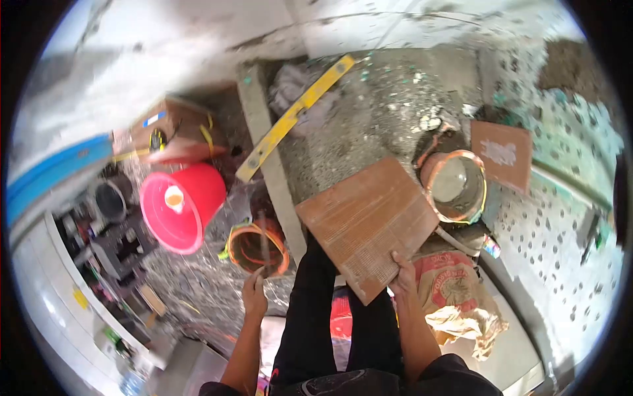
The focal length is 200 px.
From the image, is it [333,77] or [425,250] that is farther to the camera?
[425,250]

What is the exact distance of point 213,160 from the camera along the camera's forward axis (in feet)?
2.949

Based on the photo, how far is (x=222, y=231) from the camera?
1081 millimetres

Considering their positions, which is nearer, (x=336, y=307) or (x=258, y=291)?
(x=258, y=291)

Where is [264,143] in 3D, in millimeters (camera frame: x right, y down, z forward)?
(-171, -182, 616)

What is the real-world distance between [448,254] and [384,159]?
56.8 centimetres

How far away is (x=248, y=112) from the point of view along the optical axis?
609mm

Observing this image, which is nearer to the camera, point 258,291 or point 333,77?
point 258,291

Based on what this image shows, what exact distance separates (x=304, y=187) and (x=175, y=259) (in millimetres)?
1168

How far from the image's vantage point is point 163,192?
28.17 inches

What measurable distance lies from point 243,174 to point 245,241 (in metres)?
0.481

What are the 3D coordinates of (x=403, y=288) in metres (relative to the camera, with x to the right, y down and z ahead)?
(0.192, 0.199, 0.399)

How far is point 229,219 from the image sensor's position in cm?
102.9

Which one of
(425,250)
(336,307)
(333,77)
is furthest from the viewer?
(336,307)

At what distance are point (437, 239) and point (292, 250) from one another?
724 mm

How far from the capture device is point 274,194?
74.1 cm

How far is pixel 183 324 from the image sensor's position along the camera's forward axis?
1.629 meters

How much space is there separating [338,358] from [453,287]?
0.705m

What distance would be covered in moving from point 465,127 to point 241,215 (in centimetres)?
118.1

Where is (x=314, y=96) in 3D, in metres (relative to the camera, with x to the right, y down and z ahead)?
(-0.013, -0.349, 0.622)

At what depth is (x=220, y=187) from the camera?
0.902 metres

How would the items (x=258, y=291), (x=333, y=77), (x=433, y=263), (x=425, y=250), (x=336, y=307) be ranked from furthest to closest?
(x=336, y=307), (x=425, y=250), (x=433, y=263), (x=333, y=77), (x=258, y=291)

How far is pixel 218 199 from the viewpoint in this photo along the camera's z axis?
885mm
